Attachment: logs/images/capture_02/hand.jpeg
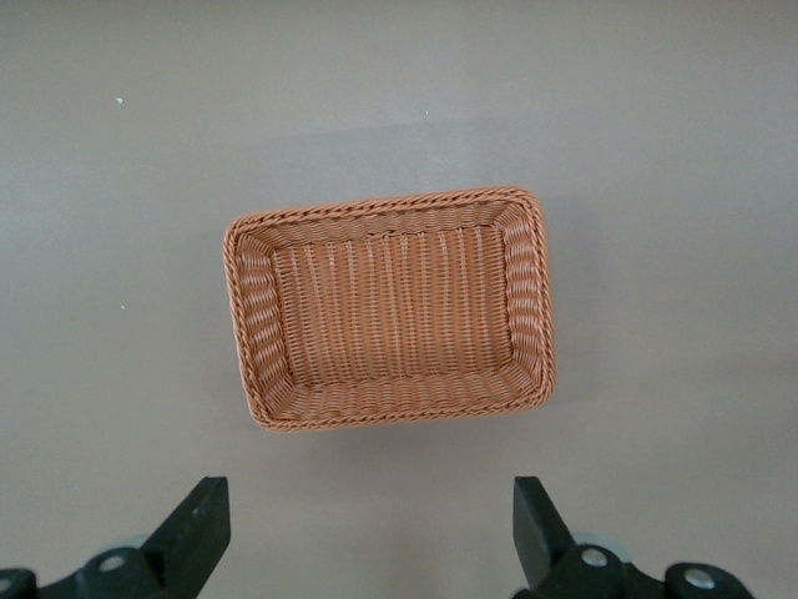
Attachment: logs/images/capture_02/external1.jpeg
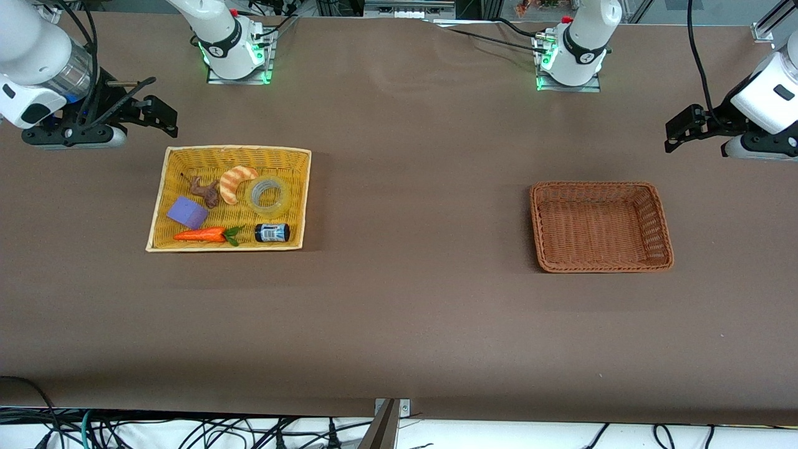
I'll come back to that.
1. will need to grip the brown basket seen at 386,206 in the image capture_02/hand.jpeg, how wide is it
13.2 inches
